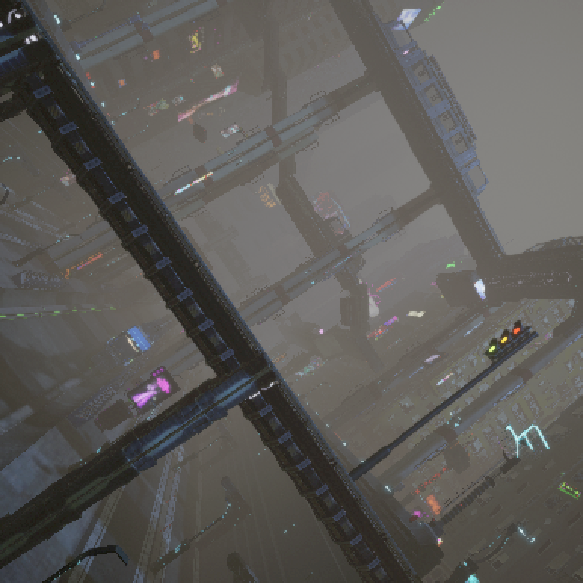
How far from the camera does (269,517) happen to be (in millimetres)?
36946

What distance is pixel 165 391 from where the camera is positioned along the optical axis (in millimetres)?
37339

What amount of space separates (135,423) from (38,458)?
16.3 m

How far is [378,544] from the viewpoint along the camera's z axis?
19075 millimetres

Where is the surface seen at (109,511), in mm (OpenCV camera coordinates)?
(-10441, 12968, 29169)

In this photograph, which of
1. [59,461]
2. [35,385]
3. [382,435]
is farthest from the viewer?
[382,435]

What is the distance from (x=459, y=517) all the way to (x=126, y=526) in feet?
82.0

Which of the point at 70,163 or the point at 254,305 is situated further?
the point at 254,305

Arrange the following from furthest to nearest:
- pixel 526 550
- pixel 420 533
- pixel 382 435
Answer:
1. pixel 382 435
2. pixel 526 550
3. pixel 420 533

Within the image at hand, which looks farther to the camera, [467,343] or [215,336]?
[467,343]

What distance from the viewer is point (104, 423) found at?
36.5 meters

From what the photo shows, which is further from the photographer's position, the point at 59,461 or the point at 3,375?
the point at 3,375

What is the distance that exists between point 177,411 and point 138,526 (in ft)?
54.4

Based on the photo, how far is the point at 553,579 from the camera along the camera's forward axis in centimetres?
2744

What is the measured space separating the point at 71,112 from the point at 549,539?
3689cm

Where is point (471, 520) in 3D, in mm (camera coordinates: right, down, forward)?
(14601, 18500, 36389)

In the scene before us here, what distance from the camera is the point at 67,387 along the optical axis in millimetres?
37520

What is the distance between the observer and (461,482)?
71476mm

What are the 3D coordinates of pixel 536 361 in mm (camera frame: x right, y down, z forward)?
(22407, 6442, 41166)

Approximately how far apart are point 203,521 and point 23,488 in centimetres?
2373

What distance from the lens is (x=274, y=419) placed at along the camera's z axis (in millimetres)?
18736

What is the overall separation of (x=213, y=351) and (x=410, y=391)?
188 feet

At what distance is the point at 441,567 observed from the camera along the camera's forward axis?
119 feet
